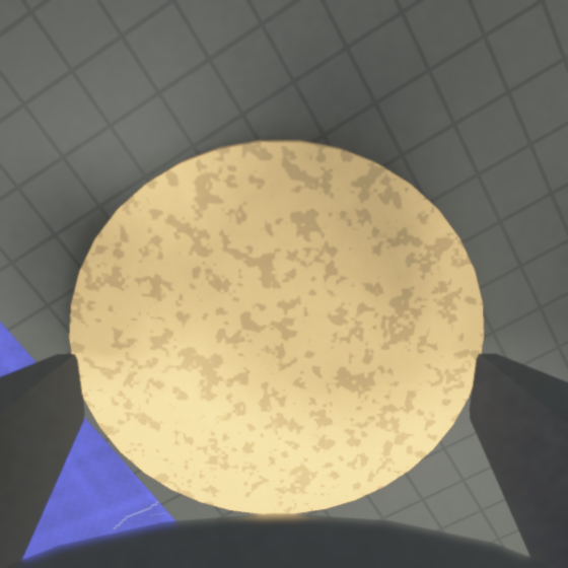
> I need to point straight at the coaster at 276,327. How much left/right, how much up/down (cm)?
left 0.0 centimetres, then up 0.4 centimetres
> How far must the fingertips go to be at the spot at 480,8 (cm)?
8.5 centimetres
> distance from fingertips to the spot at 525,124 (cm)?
7.6 centimetres
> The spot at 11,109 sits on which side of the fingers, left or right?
left
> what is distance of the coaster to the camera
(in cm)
12.6 centimetres
